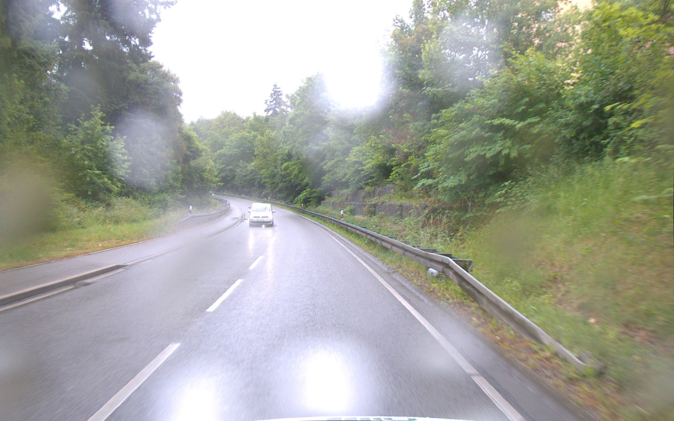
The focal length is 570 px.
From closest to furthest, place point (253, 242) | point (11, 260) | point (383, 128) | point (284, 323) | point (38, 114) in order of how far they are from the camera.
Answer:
1. point (284, 323)
2. point (11, 260)
3. point (253, 242)
4. point (38, 114)
5. point (383, 128)

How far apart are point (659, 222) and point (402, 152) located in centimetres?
2049

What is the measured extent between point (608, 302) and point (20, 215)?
1939cm

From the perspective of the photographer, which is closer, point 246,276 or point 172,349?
point 172,349

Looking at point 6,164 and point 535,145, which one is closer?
point 535,145

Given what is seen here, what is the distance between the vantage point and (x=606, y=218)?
979cm

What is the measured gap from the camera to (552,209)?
12492 millimetres

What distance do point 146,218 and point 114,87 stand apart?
64.6 feet

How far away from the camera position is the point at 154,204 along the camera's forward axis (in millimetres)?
43772

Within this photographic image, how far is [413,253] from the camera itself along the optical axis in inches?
516

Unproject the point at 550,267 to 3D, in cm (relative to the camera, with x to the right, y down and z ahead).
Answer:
(366, 101, 993)

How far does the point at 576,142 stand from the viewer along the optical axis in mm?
14139

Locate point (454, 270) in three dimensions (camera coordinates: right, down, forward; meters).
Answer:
(1.85, 1.00, 9.42)

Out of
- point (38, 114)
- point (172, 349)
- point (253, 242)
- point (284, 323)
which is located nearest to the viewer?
point (172, 349)

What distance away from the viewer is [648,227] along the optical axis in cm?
858

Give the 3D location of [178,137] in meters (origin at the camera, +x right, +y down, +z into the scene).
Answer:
(-18.79, -7.54, 64.73)

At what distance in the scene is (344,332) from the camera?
713 cm

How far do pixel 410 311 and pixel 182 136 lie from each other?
5822 centimetres

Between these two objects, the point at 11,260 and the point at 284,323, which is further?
the point at 11,260

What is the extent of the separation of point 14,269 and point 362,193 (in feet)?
100

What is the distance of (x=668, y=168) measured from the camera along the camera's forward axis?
9.61 m

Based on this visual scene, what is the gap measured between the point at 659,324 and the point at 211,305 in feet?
20.6

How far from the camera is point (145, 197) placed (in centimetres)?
4218
